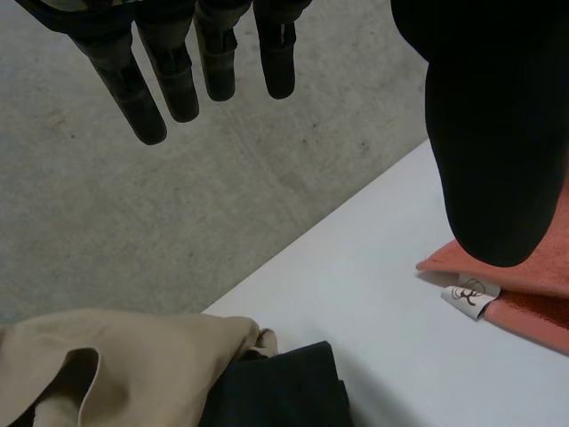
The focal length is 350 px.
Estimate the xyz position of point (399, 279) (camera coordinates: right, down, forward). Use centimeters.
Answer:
(12.5, 6.9, 38.0)

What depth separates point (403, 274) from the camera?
385 mm

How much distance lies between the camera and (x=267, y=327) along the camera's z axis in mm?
455

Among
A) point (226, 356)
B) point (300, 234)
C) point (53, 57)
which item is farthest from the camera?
point (300, 234)

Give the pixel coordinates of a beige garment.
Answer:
(116, 365)

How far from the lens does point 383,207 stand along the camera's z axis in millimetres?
584

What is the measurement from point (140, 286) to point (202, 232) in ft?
0.474

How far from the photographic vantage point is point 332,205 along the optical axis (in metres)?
0.734

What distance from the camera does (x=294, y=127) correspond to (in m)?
0.695

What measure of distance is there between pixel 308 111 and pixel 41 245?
1.749ft

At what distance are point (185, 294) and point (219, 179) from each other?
0.734 ft

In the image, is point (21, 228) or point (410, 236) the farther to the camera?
point (21, 228)

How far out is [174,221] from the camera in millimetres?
631

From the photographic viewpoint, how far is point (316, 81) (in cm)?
70.4

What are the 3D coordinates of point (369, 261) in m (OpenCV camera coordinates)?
(0.109, 0.058, 0.453)

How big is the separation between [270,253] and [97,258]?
31.0cm

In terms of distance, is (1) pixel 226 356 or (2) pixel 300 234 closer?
(1) pixel 226 356

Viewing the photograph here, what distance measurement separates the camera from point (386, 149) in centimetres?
76.9
